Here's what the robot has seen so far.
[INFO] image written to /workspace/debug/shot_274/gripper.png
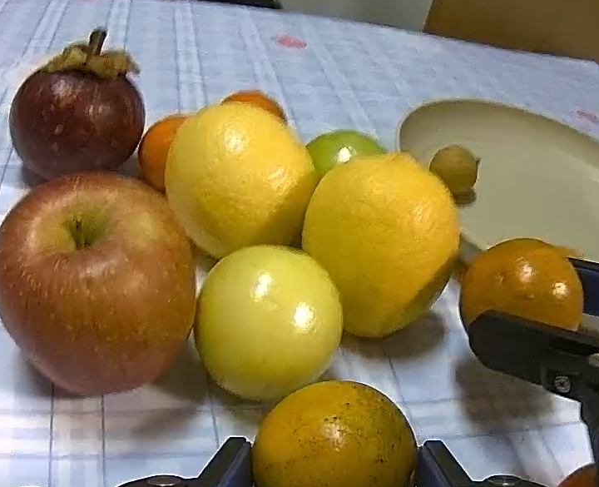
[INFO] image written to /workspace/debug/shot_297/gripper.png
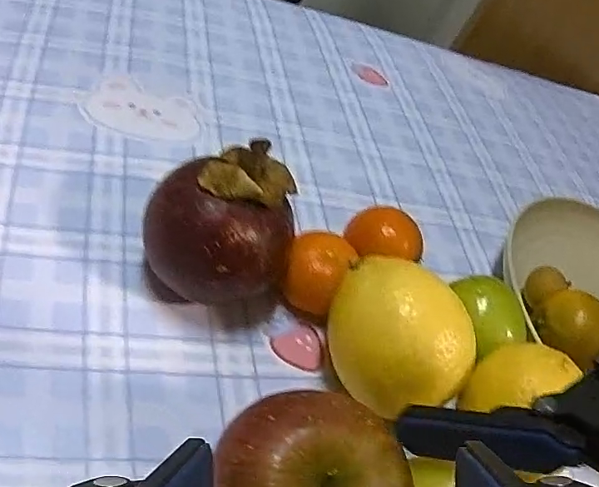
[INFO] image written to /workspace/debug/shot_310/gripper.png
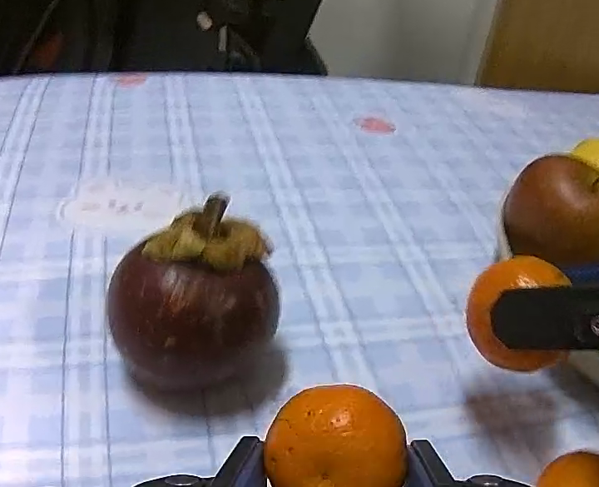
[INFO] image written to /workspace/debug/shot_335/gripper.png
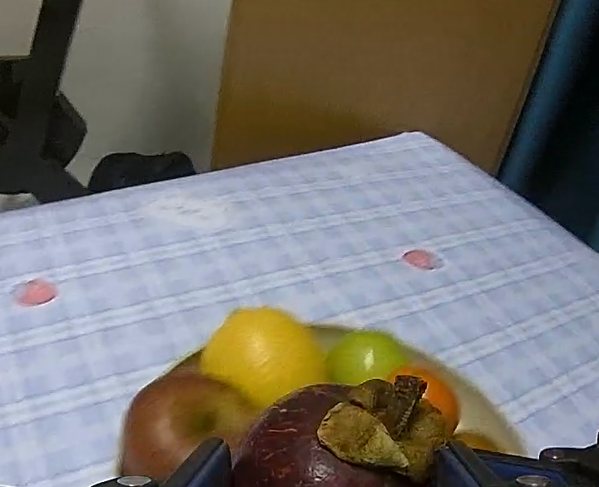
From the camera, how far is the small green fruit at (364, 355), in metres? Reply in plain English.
Maybe 0.290 m.
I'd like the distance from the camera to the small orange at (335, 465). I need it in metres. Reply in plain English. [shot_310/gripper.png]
0.130 m from the camera.
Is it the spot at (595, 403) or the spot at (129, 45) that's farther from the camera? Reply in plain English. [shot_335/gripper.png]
The spot at (129, 45) is more distant.
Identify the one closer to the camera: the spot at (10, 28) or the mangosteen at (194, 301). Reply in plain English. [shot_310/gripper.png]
That would be the mangosteen at (194, 301).
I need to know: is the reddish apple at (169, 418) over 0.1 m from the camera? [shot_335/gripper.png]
Yes.
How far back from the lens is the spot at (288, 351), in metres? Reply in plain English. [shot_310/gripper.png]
The camera is 0.243 m from the spot at (288, 351).
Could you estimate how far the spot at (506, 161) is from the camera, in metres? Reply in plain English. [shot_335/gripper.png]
Around 0.684 m.
